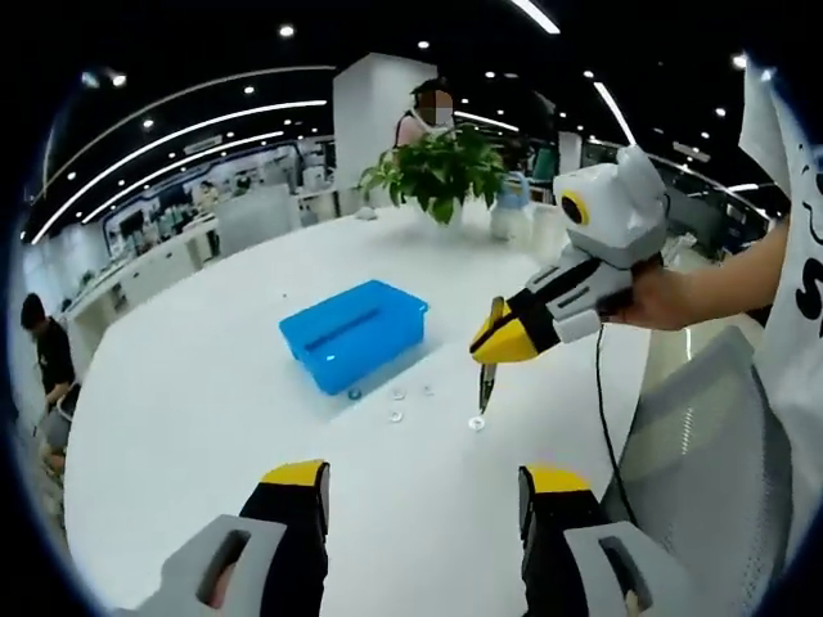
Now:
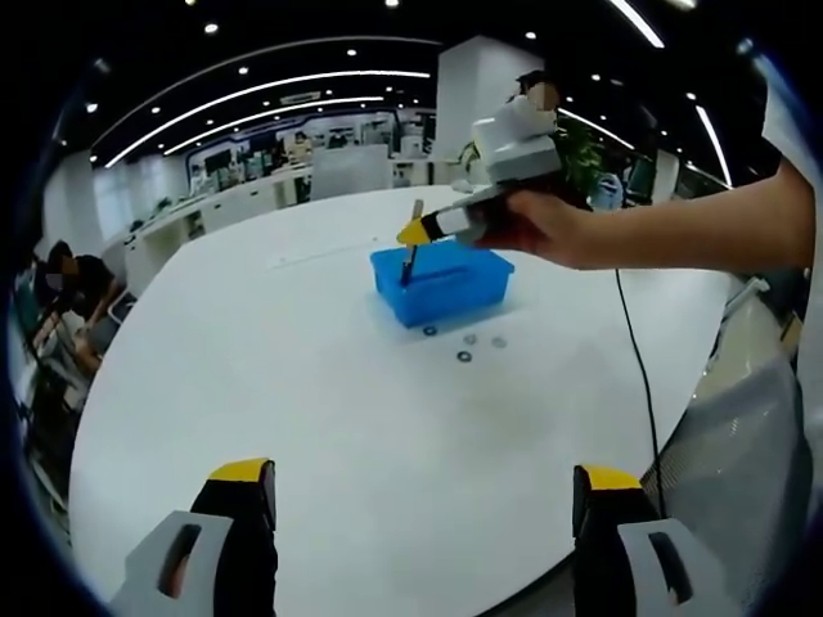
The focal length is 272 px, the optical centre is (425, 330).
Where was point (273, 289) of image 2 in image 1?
[197, 375]
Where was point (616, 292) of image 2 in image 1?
hidden
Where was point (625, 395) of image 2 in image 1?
[570, 405]
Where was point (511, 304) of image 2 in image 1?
[429, 344]
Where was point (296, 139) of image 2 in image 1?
[202, 189]
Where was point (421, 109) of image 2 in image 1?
[320, 138]
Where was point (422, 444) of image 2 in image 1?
[376, 516]
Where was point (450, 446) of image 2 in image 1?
[404, 512]
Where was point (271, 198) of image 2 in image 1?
[186, 258]
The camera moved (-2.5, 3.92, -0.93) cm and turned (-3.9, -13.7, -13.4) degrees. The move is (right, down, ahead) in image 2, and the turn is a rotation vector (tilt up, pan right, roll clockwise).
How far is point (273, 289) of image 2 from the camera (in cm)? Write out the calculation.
Same point in image 1: (197, 375)
Lens distortion: too large to triangulate
Estimated depth ≈ 40.5 cm
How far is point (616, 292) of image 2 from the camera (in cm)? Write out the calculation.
Same point in image 1: hidden, so can't triangulate
Estimated depth ≈ 42.1 cm
